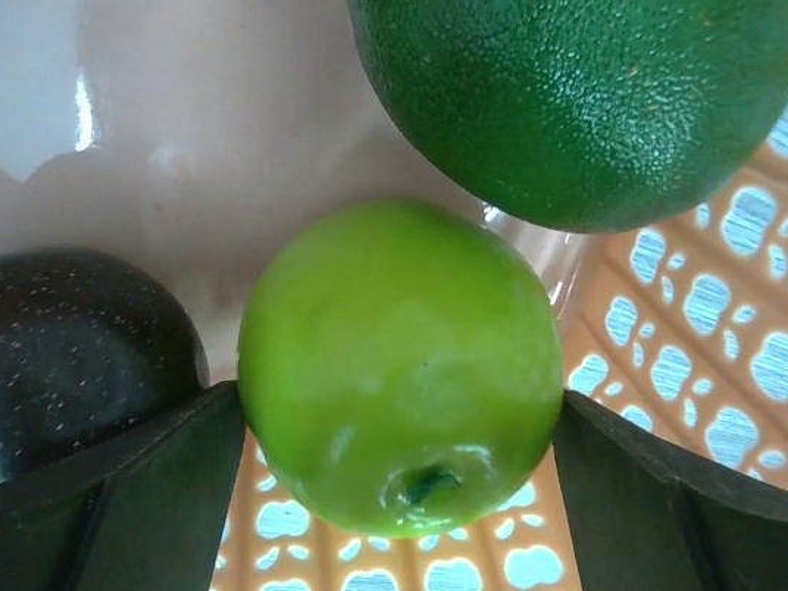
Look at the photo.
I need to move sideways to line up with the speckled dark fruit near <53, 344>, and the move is 0.065 m to the left.
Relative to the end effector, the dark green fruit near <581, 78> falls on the right.
